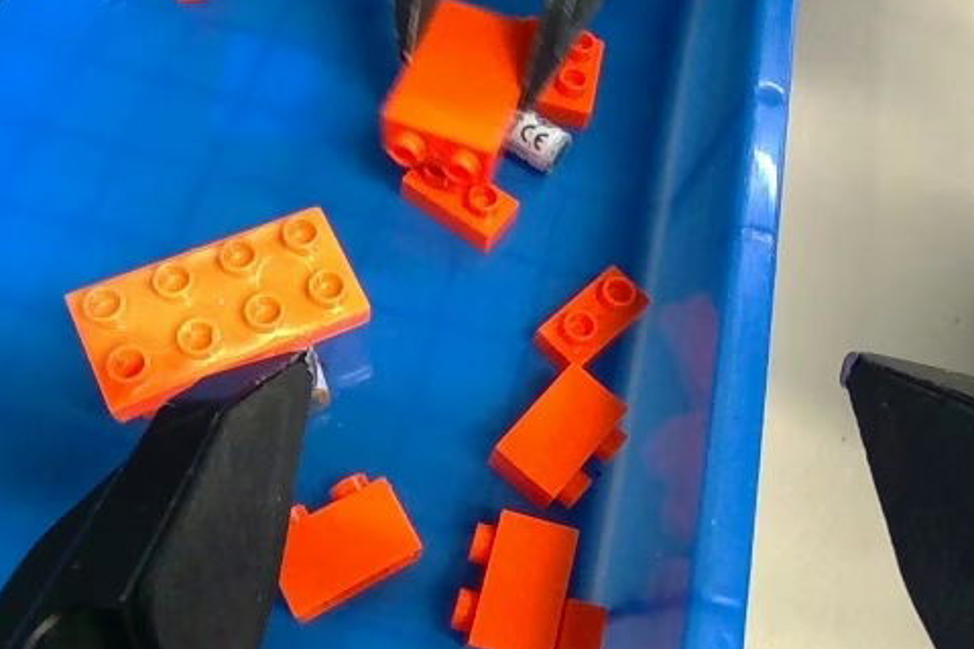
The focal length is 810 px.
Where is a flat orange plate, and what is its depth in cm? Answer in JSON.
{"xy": [218, 308], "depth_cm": 17.2}
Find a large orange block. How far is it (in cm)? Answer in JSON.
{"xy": [464, 104], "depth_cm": 20.1}
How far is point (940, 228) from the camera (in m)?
0.25
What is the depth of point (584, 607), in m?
0.17
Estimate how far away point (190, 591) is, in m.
0.07
